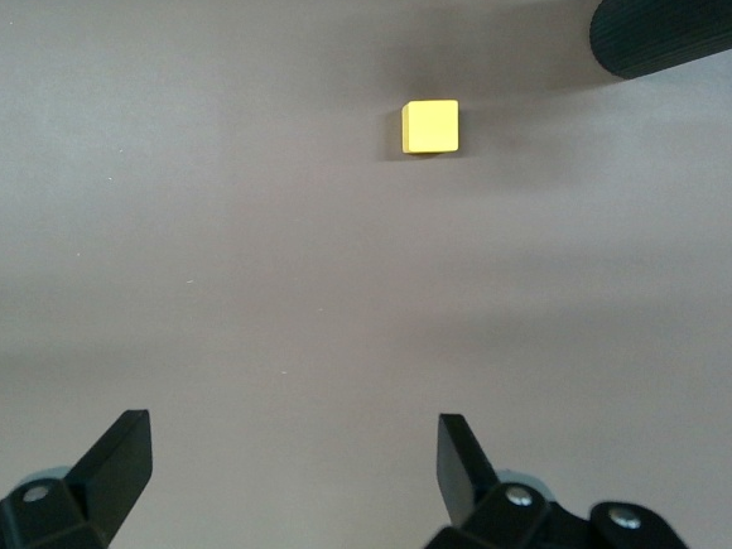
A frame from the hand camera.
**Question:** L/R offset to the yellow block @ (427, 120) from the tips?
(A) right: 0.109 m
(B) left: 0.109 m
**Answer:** A

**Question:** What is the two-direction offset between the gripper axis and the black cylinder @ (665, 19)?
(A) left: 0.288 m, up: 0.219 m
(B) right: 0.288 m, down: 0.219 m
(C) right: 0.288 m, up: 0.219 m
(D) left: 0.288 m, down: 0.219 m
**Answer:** C

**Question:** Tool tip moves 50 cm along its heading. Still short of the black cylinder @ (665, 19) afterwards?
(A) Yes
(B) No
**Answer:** B

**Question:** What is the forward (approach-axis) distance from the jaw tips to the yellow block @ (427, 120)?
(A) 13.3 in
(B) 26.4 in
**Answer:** A

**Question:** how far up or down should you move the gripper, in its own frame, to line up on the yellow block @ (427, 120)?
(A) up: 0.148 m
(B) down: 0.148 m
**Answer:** A

